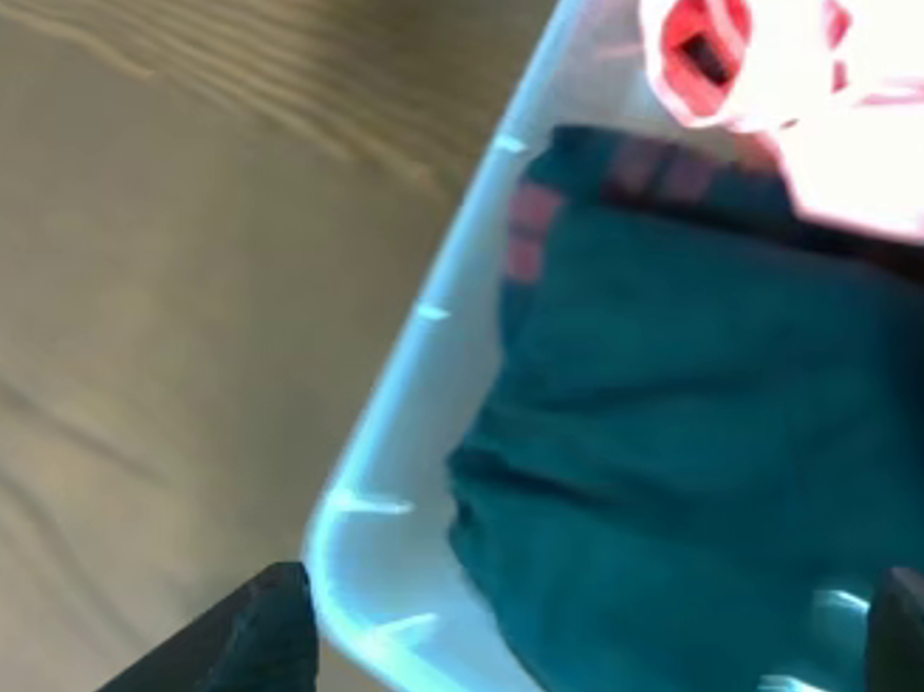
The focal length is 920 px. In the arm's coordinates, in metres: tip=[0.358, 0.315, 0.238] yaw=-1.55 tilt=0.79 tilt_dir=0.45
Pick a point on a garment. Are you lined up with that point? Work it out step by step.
Garment: at (772, 425)
Going straight down, the gripper lands at: (800, 601)
Error right in the picture ≈ -0.004 m
Error up in the picture ≈ 0.038 m
Picture right, in the arm's axes = (cos(yaw), sin(yaw)) = (cos(-1.55), sin(-1.55)) = (0.021, -1.000)
Picture up, in the arm's axes = (-sin(yaw), cos(yaw)) = (1.000, 0.021)
Move = error right × picture right + error up × picture up = -0.004 × (0.021, -1.000) + 0.038 × (1.000, 0.021) = (0.038, 0.005) m
Target = tip + move = (0.358, 0.315) + (0.038, 0.005) = (0.396, 0.320) m
Length of the move = √(0.038² + 0.005²) = 0.038 m
Lined up (within 0.02 m)? 0.038 ≥ 0.02, so no
